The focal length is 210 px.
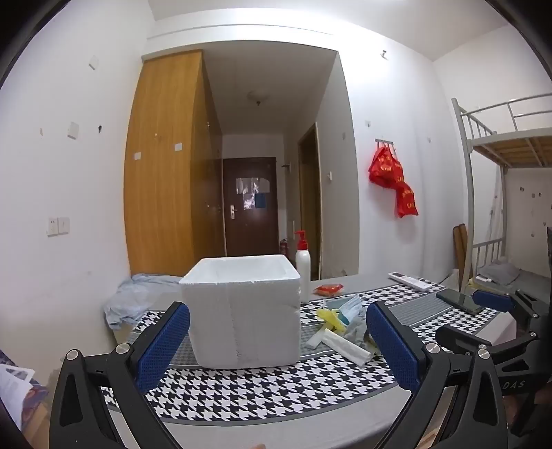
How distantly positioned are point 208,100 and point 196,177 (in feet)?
3.62

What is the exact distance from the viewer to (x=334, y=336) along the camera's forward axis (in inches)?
14.23

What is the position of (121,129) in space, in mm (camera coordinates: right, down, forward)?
(-1218, -867, 1153)

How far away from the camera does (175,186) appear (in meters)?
1.41

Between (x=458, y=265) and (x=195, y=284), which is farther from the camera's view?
(x=458, y=265)

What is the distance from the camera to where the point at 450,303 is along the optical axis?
425mm

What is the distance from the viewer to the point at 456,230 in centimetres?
178.0

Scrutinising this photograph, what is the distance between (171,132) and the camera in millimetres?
1344

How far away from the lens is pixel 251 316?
29.5 cm

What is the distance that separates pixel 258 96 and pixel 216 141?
1008 millimetres

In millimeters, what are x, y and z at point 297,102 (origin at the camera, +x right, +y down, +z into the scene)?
(280, -1956, 2567)

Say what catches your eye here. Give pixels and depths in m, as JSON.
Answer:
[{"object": "white foam box", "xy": [241, 311], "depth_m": 0.292}, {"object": "pale blue cloth", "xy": [135, 296], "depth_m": 1.118}, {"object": "white folded tissue pack", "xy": [345, 345], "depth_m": 0.334}]

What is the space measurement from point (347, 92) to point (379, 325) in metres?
1.95

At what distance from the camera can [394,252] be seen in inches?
65.19

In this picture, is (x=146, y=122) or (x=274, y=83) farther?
(x=274, y=83)

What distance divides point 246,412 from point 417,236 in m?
2.03

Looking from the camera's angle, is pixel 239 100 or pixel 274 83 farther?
pixel 239 100

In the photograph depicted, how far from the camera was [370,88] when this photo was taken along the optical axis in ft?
4.72
